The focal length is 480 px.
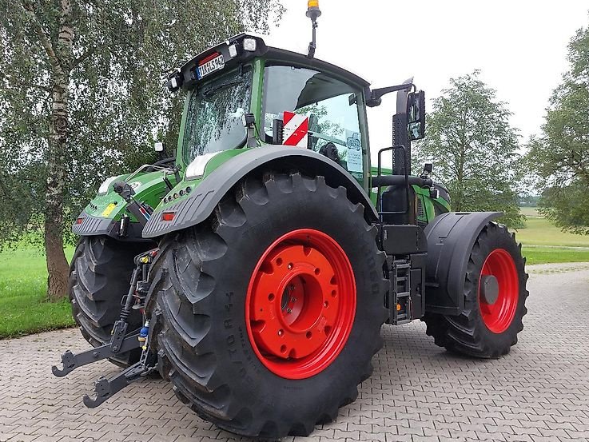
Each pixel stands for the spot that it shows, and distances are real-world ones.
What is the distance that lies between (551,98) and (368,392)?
50.5ft

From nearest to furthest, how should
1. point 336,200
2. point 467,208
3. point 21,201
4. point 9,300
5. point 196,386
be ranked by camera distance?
point 196,386
point 336,200
point 21,201
point 9,300
point 467,208

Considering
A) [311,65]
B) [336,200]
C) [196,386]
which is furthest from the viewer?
[311,65]

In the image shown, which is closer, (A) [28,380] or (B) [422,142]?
(A) [28,380]

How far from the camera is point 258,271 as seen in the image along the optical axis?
9.34 ft

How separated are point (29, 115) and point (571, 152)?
1257 centimetres

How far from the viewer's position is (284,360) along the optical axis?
305 cm

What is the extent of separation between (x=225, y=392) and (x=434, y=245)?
2626 millimetres

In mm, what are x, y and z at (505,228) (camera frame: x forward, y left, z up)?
(4935, -2176, -83)

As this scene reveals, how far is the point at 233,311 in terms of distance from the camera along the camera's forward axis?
8.55ft

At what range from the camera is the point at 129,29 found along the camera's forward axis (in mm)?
7448

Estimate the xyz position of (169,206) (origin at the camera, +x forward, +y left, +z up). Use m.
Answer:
(2.83, 0.74, 0.09)

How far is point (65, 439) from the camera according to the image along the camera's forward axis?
114 inches

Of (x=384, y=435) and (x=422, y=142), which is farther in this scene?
(x=422, y=142)

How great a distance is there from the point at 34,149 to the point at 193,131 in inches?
161

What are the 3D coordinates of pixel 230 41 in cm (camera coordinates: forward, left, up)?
(334, 45, 126)

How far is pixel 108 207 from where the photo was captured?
12.7ft

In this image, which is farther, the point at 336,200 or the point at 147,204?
the point at 147,204

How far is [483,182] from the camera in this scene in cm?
2007

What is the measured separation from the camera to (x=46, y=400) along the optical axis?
3.59 meters

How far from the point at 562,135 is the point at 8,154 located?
12908mm

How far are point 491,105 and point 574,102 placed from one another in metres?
9.31

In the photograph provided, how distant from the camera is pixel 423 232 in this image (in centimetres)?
432
